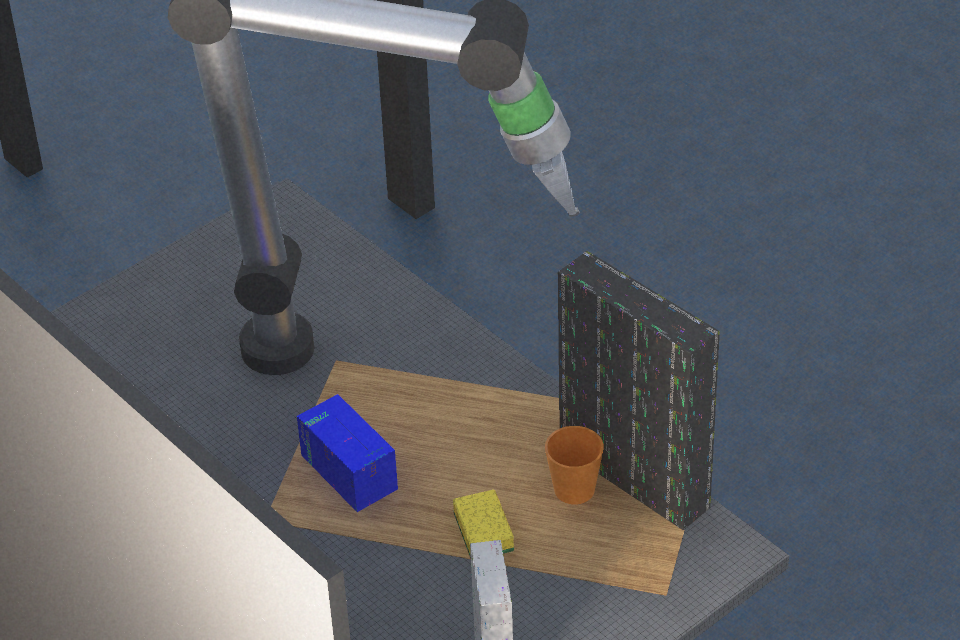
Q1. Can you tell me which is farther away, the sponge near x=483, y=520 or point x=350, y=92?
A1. point x=350, y=92

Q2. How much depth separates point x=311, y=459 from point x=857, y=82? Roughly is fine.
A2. 193 cm

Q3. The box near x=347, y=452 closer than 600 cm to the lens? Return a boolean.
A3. true

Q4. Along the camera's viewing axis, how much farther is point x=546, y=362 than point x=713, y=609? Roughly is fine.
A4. 153 cm

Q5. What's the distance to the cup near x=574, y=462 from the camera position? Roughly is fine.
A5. 310 cm

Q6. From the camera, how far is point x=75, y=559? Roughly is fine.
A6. 290 cm

